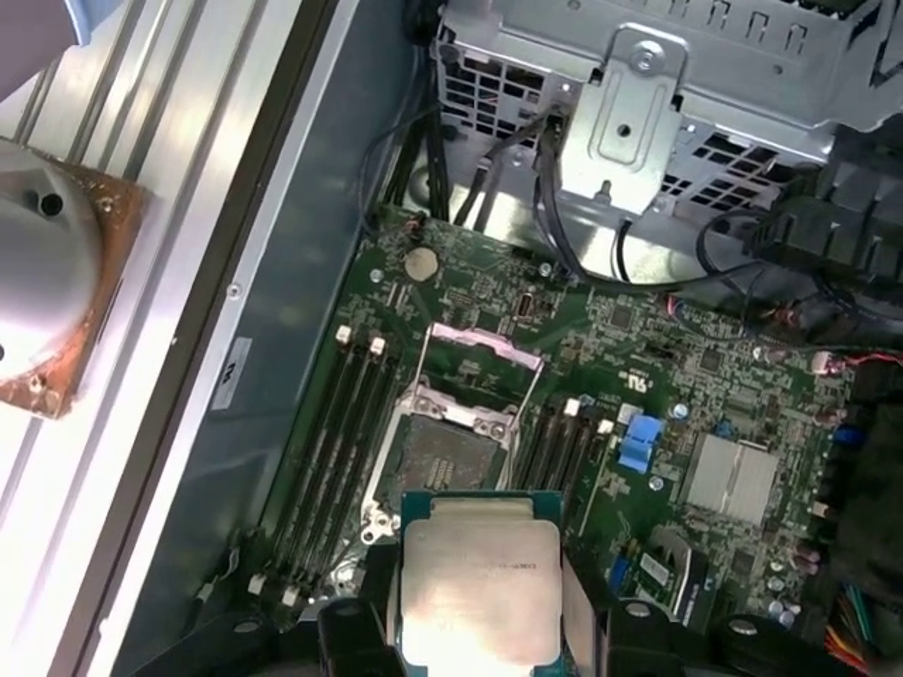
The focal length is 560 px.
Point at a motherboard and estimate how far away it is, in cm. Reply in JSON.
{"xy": [474, 370], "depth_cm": 33.1}
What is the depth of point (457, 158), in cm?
35.9
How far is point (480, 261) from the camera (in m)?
0.336
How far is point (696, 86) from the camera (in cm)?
25.9
